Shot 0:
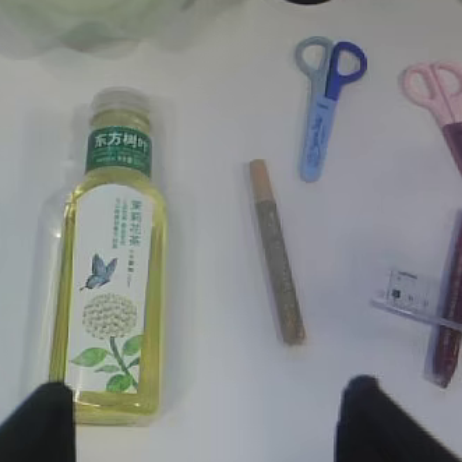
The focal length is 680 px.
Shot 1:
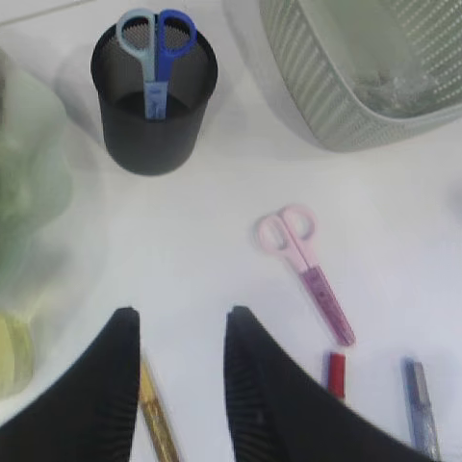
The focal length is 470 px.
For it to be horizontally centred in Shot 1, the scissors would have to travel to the right.
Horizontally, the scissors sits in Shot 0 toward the right.
